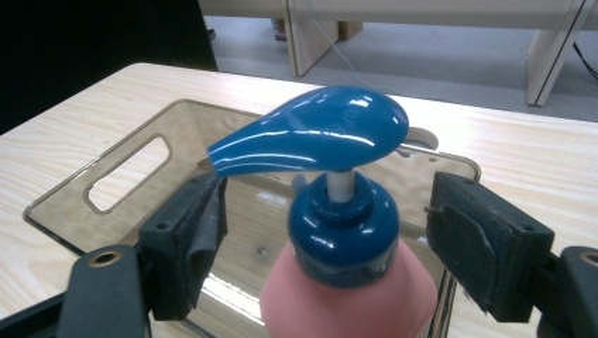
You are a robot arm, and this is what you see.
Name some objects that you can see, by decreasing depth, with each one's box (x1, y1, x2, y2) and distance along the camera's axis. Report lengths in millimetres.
- brown cardboard box: [338, 21, 362, 41], 2186 mm
- transparent brown plastic tray: [24, 100, 481, 337], 316 mm
- white desk: [0, 65, 598, 337], 275 mm
- pink pump bottle: [209, 87, 437, 338], 94 mm

